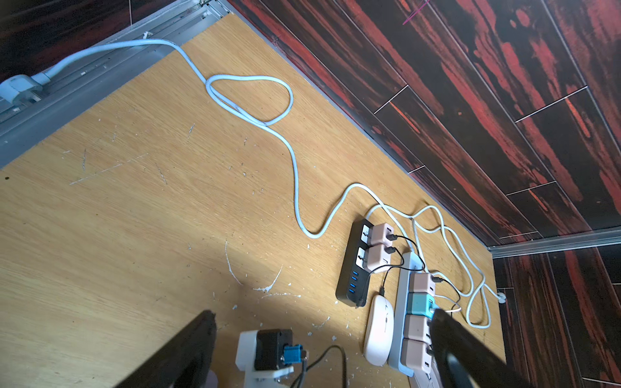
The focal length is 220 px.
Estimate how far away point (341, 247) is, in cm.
44.7
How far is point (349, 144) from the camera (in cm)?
56.6
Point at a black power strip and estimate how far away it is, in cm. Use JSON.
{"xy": [352, 287], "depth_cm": 39.8}
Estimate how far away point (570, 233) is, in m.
0.679
